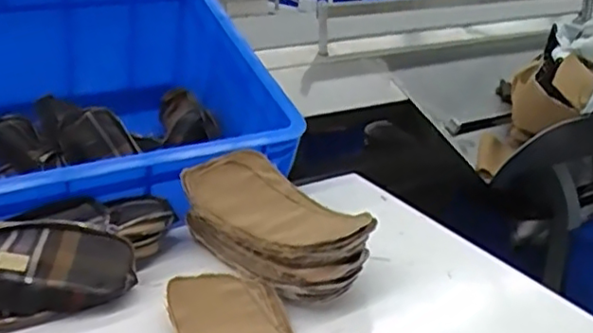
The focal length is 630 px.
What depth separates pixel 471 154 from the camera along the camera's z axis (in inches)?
40.34

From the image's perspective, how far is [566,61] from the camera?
1.05 m

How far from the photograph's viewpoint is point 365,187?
72.2 cm

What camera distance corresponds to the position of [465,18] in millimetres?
1306

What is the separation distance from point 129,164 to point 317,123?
1.564 feet

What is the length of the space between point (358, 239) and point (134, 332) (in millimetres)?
192

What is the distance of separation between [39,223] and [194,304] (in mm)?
159

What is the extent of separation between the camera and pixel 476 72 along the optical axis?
121.8cm

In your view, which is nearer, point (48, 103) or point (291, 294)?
point (291, 294)

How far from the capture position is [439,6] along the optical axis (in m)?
1.30

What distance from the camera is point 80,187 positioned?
59.1cm

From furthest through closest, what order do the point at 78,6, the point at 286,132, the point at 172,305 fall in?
the point at 78,6, the point at 286,132, the point at 172,305

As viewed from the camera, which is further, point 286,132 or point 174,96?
point 174,96

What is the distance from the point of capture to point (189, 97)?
863 mm

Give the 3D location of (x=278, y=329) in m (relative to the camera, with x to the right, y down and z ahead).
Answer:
(-0.014, 0.121, 0.465)

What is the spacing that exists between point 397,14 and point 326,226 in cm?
75.4

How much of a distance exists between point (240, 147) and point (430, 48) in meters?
0.73

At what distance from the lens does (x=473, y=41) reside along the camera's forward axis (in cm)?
130.3

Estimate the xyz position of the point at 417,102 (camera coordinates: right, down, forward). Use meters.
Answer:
(0.210, -0.111, 1.088)

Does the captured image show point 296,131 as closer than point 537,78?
Yes

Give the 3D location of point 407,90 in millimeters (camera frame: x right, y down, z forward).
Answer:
(201, -137, 1129)

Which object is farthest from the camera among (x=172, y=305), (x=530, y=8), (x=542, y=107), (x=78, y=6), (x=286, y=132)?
(x=530, y=8)

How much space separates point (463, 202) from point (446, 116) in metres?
0.28
